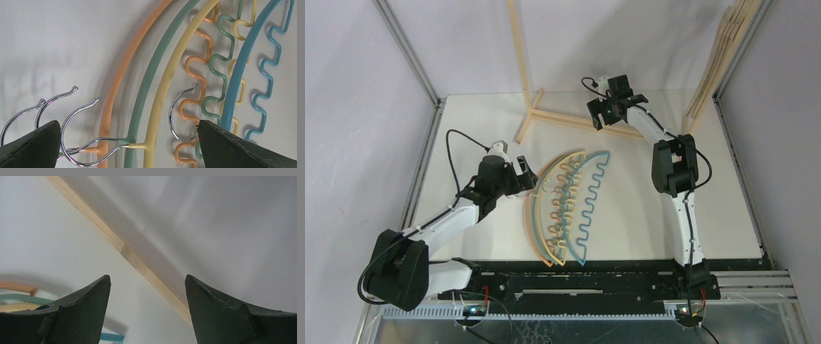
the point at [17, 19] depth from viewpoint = 19.0 cm
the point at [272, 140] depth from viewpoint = 33.3 cm
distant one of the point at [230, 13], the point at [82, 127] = the point at [230, 13]
